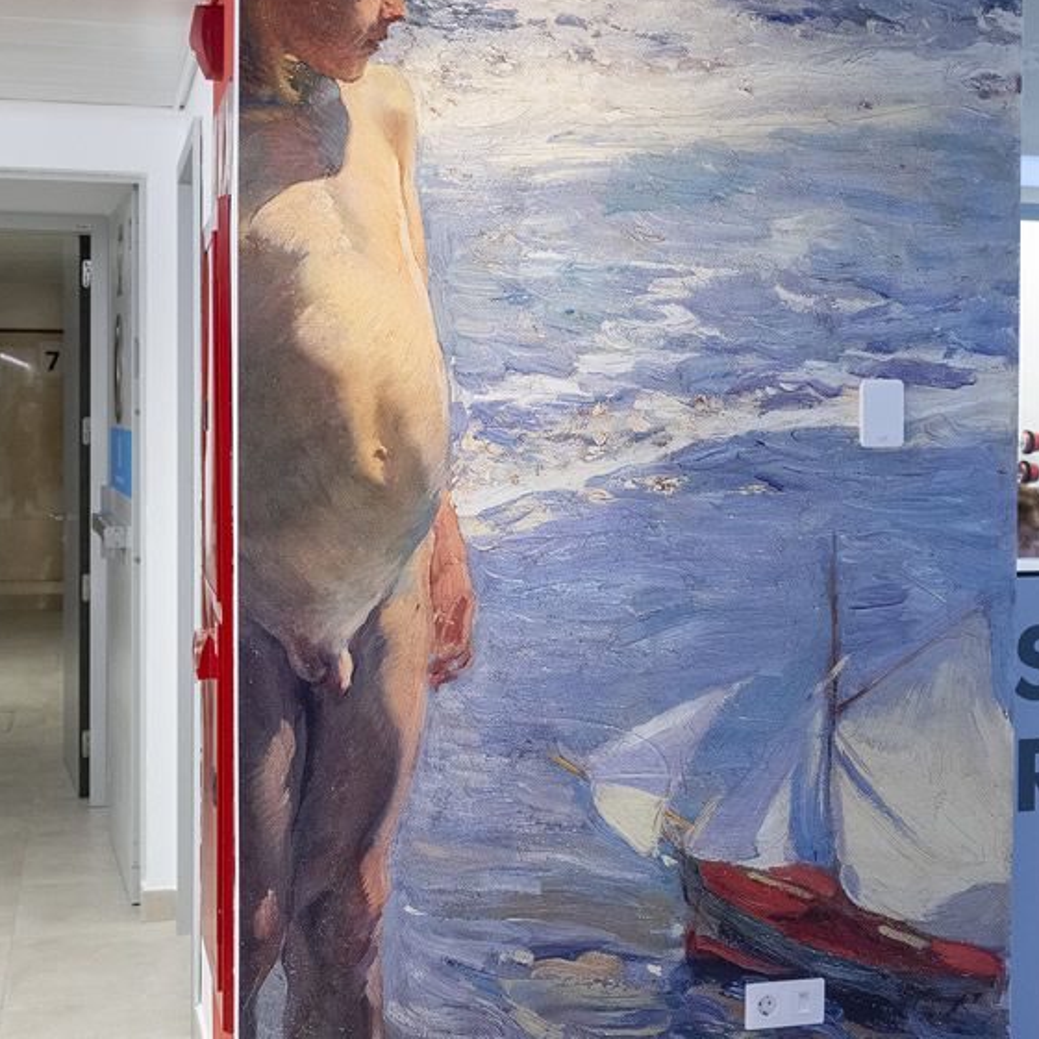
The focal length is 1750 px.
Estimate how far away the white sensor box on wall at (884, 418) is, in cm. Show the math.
Endpoints: (881, 378), (881, 449)
Physical span ≈ 14.0 cm
Span in pixels = 449 − 378 = 71 px
Depth = focal length × physical span / span in pixels = 1750 × 14.0 / 71 = 345.1 cm
